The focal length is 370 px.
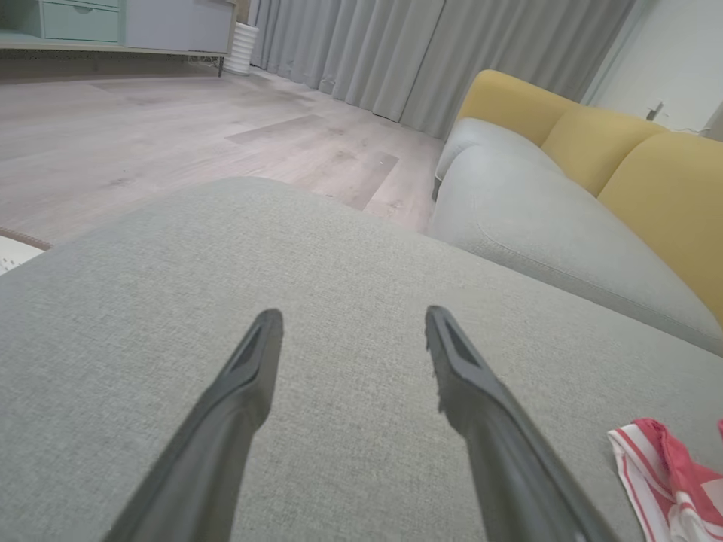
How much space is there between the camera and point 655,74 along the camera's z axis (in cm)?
216.9

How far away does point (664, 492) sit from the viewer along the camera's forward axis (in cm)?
22.6

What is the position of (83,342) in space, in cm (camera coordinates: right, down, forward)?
(-16.5, 4.3, 20.8)

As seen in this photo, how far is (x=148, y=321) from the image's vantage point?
23.2 centimetres

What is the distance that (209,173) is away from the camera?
52.03 inches

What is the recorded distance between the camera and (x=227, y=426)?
69 millimetres

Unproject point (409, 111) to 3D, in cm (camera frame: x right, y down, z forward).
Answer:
(46.7, -156.5, 368.0)

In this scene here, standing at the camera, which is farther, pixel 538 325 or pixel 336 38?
pixel 336 38

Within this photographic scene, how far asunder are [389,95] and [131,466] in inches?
155.12

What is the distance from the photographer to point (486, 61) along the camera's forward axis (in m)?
3.36

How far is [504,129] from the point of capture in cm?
269.7

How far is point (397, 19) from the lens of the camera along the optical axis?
11.006 ft

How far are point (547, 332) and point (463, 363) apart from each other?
1.049 ft

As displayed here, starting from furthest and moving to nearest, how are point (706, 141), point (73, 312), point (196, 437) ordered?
point (706, 141) > point (73, 312) > point (196, 437)

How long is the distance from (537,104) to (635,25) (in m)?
1.12

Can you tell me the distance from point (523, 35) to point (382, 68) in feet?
4.09

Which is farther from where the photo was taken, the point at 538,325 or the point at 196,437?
the point at 538,325

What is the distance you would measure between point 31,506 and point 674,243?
1346mm

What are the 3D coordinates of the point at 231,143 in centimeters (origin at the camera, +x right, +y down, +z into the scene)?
(-58.6, -57.6, 166.0)

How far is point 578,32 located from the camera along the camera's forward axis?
312.3 centimetres

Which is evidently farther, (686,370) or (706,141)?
(706,141)

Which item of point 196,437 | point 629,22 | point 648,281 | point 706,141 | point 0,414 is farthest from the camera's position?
point 629,22

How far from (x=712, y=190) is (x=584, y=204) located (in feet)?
1.00
